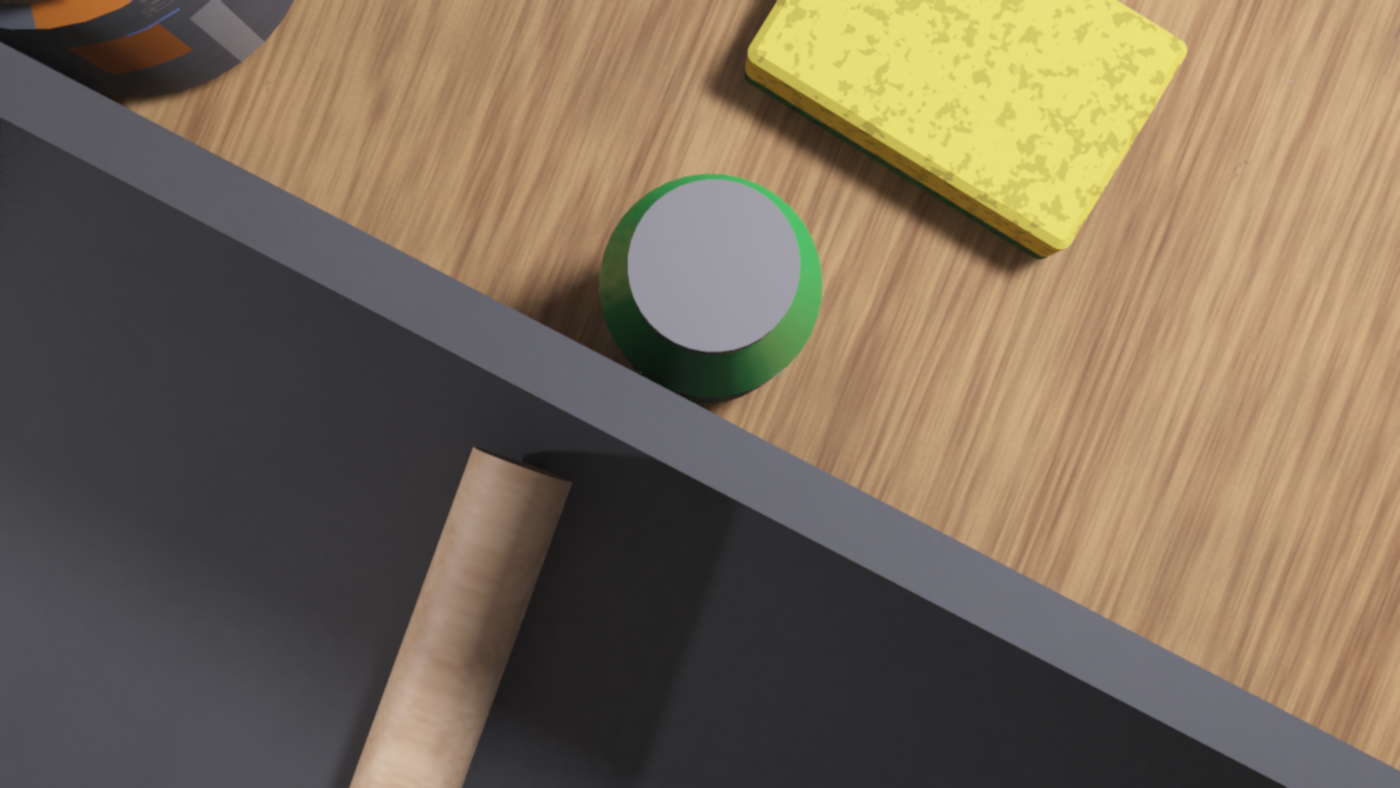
The camera's distance to the sponge at (976,97) comes out to 40.5 cm.
From the viewpoint, point (982,64) is farther than the bottle at (710,286) by approximately 10.4 cm.
The range from the camera to point (792,318) is 32.6 cm.
Checking point (179,392) against point (59,6), the farther from the camera turns out to be point (179,392).
The depth of point (921,480) is 43.0 cm.
Seen from the camera, point (699,589) lies at a depth of 42.6 cm.
